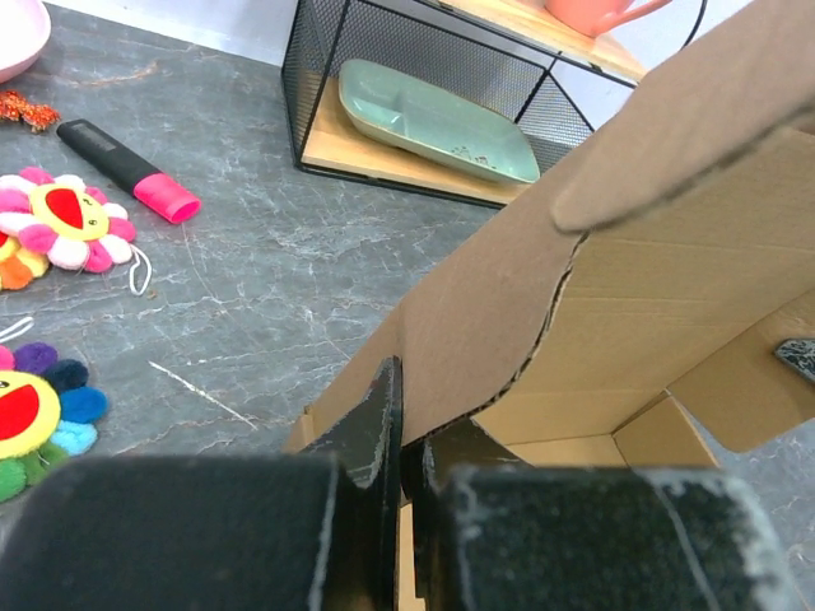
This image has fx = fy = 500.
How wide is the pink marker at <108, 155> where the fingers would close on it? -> 24 mm
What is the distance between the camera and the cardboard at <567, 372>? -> 265 mm
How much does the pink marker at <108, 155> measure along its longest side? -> 108 mm
